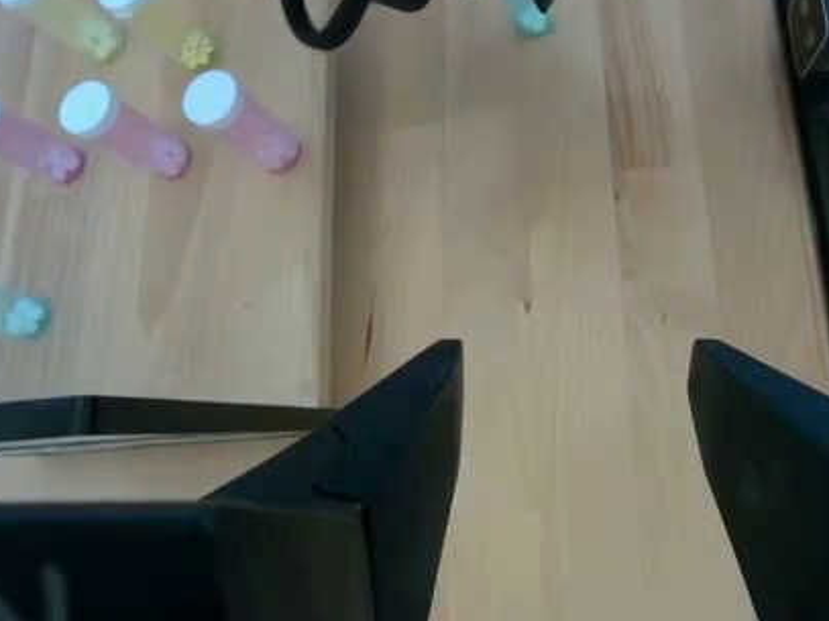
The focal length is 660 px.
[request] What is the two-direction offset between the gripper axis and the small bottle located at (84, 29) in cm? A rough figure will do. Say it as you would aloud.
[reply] Twenty-six centimetres to the left; five centimetres up
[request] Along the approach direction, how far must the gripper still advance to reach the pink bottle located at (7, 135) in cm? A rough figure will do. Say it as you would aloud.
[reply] Twenty-three centimetres
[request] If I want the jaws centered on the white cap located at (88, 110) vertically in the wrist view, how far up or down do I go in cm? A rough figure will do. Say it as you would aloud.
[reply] Two centimetres up
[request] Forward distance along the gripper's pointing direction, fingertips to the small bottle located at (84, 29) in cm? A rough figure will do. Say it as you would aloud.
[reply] Thirty centimetres
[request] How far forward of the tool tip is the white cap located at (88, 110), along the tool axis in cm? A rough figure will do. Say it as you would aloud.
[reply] Twenty-one centimetres
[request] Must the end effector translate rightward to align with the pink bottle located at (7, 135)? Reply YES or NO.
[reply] NO
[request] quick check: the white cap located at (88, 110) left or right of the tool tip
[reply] Left
